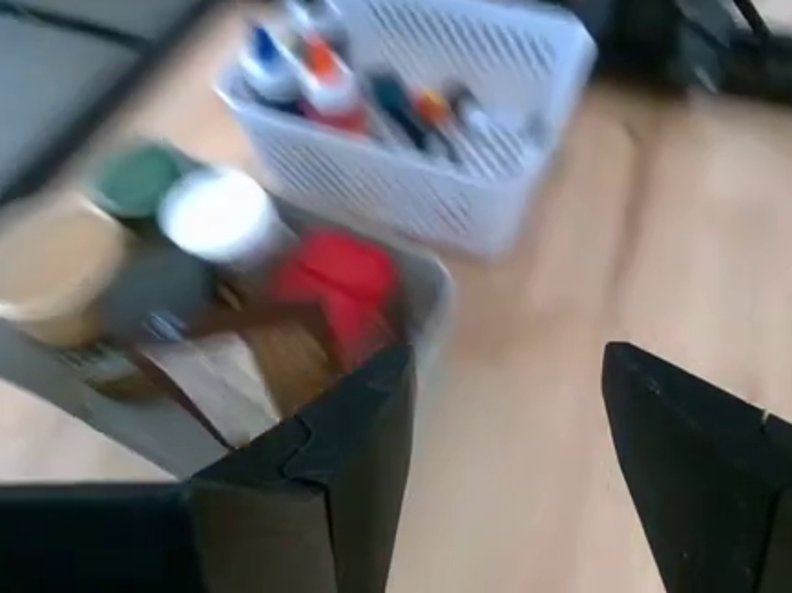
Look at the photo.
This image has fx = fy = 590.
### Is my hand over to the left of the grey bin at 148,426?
No

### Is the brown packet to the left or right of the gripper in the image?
Left

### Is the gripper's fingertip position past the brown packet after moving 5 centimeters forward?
No

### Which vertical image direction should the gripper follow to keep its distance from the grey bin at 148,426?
Up

